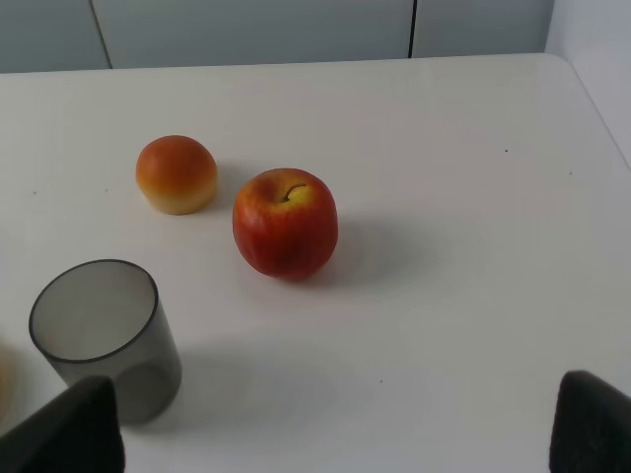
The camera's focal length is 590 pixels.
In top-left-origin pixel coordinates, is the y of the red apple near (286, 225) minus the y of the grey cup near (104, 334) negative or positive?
negative

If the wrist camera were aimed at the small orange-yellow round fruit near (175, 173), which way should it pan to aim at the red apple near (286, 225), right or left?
right

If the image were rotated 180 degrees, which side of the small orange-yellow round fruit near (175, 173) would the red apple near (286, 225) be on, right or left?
left

